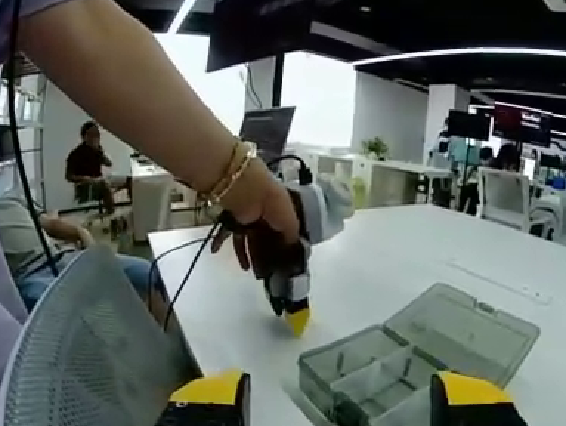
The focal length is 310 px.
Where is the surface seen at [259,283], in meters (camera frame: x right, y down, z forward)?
(-0.043, 0.124, 0.545)

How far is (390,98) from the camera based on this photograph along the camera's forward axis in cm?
592.8

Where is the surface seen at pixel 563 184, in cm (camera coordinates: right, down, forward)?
(510.2, -67.9, 399.7)

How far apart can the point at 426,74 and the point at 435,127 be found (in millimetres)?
1182

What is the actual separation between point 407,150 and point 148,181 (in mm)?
5655

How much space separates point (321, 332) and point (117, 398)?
28.3 centimetres

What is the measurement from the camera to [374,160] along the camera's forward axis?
14.405 feet

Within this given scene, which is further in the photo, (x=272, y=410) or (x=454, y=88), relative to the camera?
(x=454, y=88)

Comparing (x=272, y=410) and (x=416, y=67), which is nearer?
(x=272, y=410)

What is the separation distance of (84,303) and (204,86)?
4.822m

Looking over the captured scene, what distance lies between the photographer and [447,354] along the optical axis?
0.283 m

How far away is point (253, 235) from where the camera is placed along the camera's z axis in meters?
0.363

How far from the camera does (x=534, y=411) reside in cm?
20.4

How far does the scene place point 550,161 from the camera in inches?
168.52

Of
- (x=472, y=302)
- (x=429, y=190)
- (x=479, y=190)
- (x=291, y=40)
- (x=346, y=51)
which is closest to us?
(x=472, y=302)

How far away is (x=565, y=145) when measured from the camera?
423.4 cm

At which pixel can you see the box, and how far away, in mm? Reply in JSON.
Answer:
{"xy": [417, 366], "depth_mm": 285}

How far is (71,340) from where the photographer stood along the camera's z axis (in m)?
0.176
